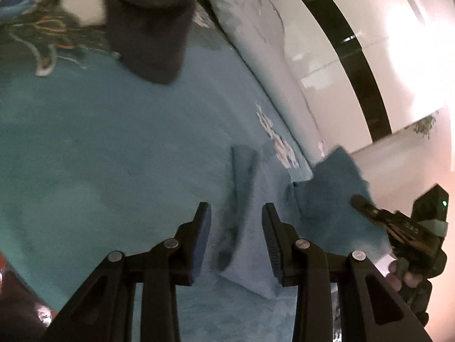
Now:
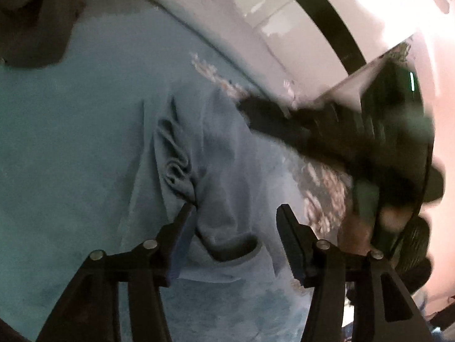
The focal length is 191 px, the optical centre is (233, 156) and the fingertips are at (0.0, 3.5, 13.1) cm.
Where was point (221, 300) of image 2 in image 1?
[262, 311]
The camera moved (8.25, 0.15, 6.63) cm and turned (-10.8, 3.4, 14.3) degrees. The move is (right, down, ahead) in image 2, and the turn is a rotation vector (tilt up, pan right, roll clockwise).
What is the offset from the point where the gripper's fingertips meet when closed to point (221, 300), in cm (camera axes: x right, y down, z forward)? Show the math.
Same point in image 1: (262, 311)
Lens distortion: too large to triangulate
Estimated depth ≈ 15.7 cm
Right of the camera ≈ -1.2 cm
Down from the camera ≈ 14.8 cm
Offset = (right, down, depth) − fingertips = (-1.2, 14.8, 15.7) − (0.0, 3.5, 13.1) = (-1.2, 11.3, 2.6) cm
Would closing now pinch that exact spot? no
